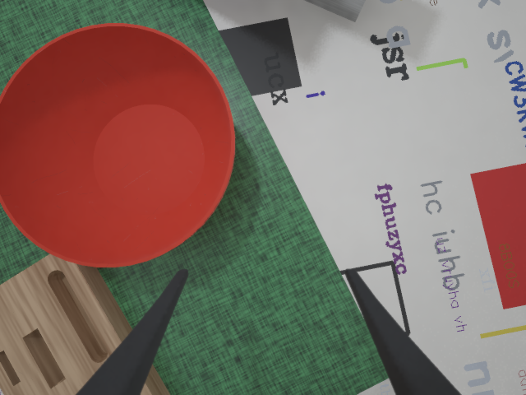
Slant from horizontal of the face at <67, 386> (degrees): 0
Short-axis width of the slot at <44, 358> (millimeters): 13
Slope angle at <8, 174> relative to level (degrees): 80
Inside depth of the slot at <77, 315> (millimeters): 12
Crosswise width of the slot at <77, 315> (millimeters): 14
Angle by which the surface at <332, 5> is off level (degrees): 90
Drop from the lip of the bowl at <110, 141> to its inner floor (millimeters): 50
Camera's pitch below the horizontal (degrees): 87
